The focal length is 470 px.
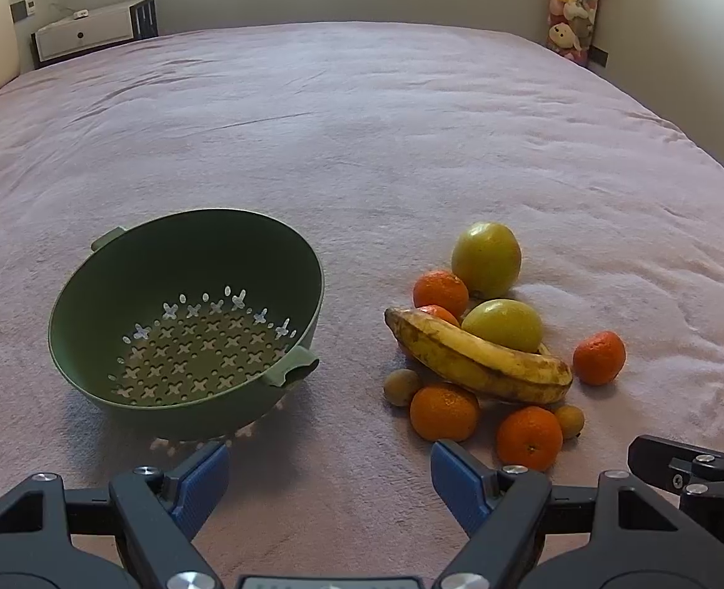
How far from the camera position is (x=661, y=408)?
0.330 m

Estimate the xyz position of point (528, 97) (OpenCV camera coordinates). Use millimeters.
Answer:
(359, -426, 896)

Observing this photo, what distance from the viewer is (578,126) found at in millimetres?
800

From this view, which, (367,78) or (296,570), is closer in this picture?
(296,570)

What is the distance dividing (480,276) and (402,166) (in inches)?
10.00

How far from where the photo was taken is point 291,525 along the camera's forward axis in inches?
10.25

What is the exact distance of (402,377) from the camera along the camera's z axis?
32.7cm

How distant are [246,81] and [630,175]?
2.482ft

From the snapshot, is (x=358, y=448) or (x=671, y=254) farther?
(x=671, y=254)

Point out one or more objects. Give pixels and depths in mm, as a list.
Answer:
- bed cover (327, 139): 660 mm
- white cabinet (90, 36): 1518 mm
- spotted banana (477, 358): 292 mm
- green colander bowl (127, 308): 359 mm

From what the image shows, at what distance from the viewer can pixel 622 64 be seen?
1.951 meters

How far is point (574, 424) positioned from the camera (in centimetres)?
30.1

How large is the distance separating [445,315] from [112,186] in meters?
0.482

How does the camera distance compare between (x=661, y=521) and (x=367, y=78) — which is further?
(x=367, y=78)

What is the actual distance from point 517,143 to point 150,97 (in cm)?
72.3

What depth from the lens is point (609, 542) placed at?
63mm

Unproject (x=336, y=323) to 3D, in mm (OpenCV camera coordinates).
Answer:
(-22, 24, 390)

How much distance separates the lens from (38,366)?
333mm
